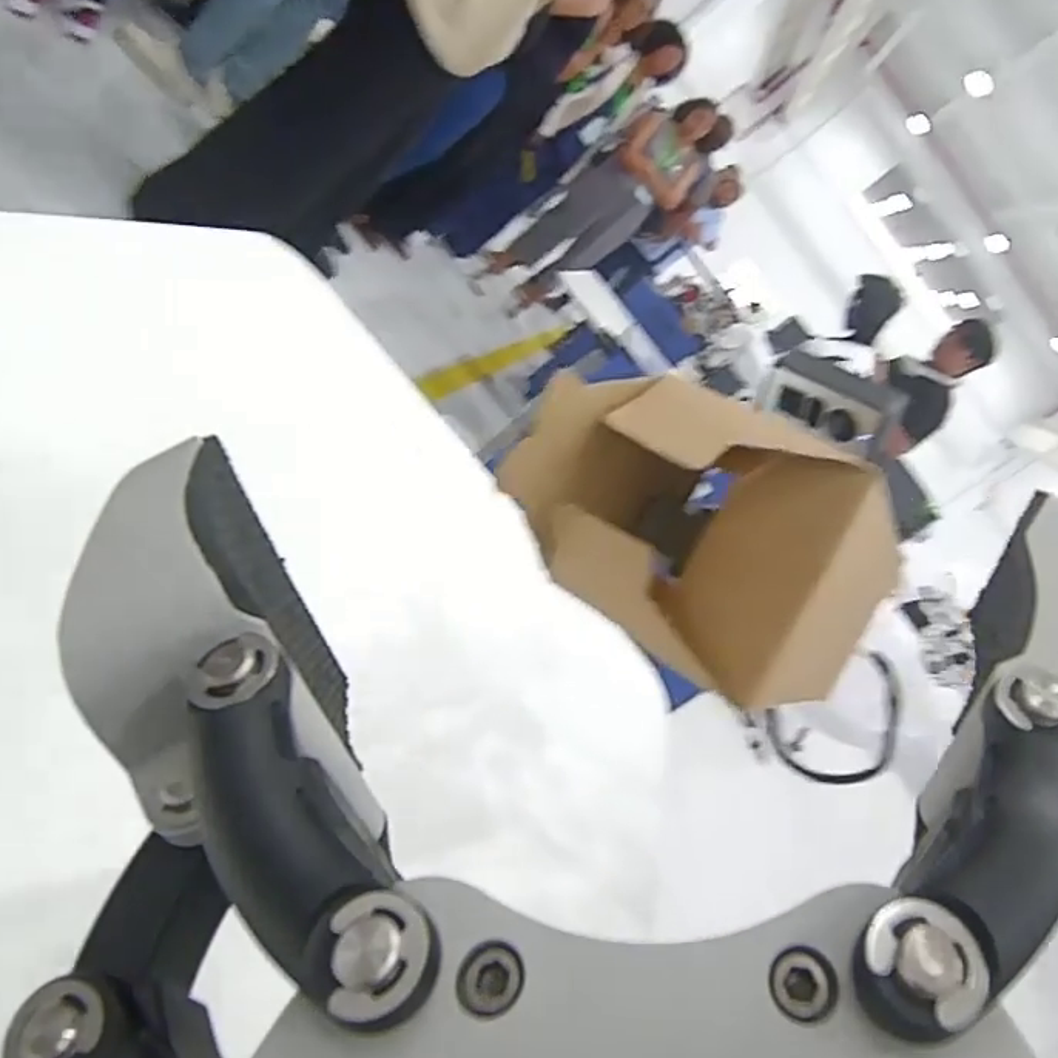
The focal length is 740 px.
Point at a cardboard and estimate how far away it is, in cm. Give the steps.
Pixel: (771, 599)
Opposite edges: (633, 634), (765, 413)
Apparent span = √((765 − 633)² + (634 − 413)²) = 257 px
Physical span ≈ 8.0 cm
Depth = focal length × physical span / apparent span = 740 × 8.0 / 257 = 23.0 cm
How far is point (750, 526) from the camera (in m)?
0.228
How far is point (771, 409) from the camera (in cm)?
38.3
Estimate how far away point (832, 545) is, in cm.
21.6
